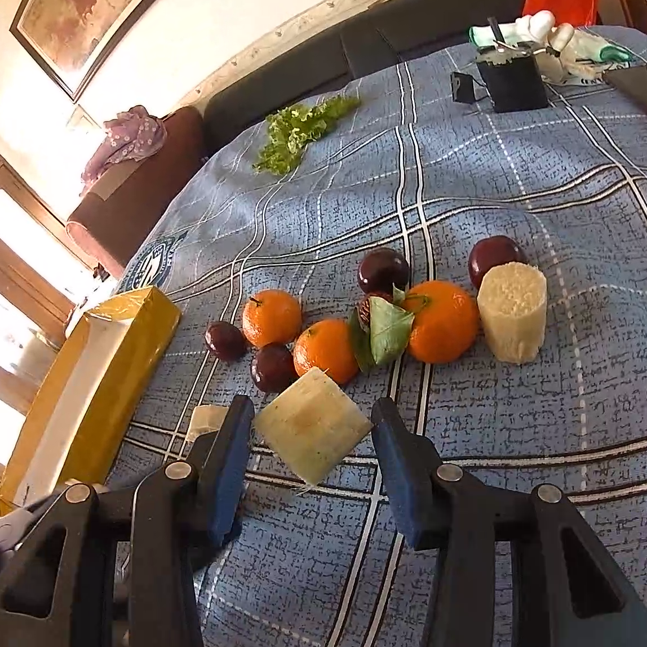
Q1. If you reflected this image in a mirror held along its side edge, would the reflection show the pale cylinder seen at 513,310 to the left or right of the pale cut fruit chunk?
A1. left

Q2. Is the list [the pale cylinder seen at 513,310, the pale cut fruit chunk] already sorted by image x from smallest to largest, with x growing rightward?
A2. no

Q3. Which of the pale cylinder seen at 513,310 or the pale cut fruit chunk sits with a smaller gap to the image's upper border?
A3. the pale cylinder

